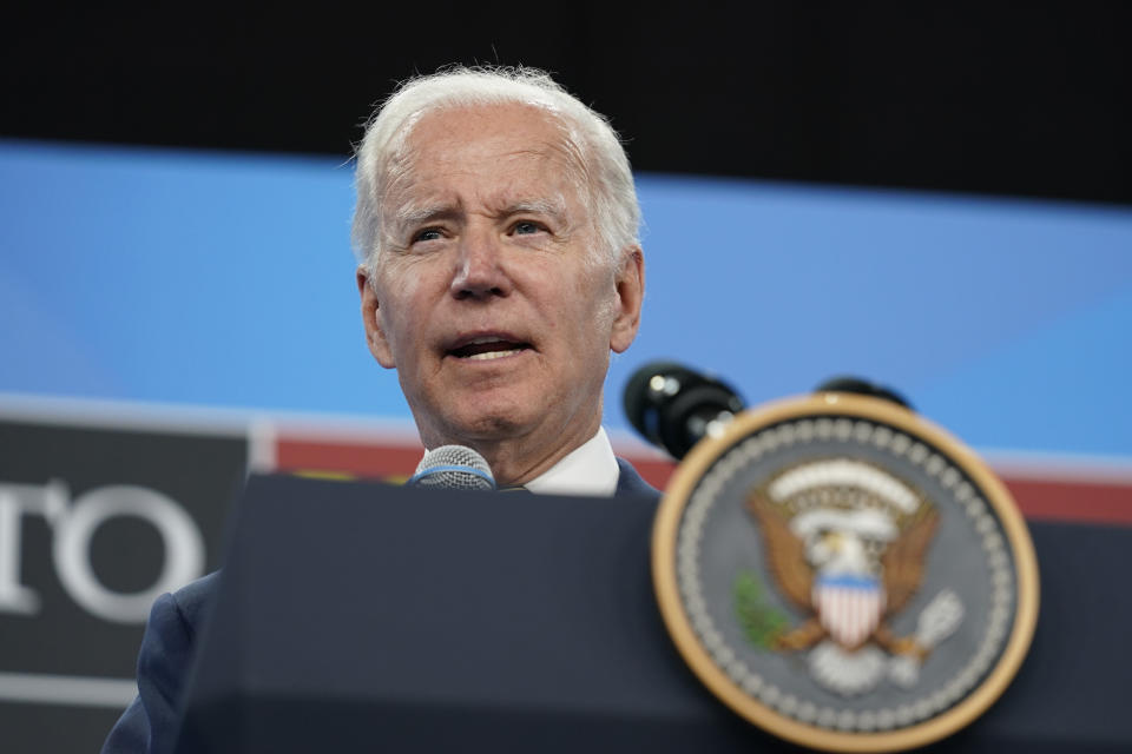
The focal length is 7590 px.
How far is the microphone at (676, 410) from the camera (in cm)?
435.7
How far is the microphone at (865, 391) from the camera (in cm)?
435.1
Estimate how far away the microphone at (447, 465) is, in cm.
419.7
